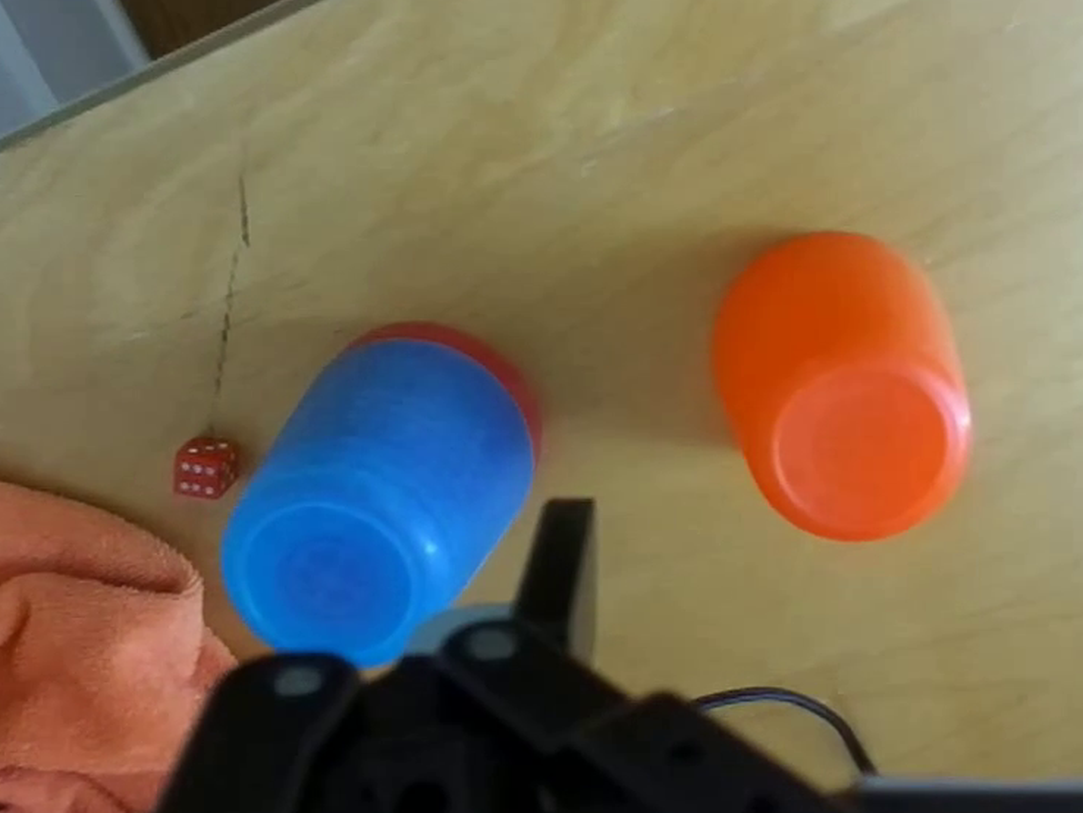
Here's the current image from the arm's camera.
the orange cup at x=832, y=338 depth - 0.261 metres
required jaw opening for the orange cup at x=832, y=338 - 0.060 metres
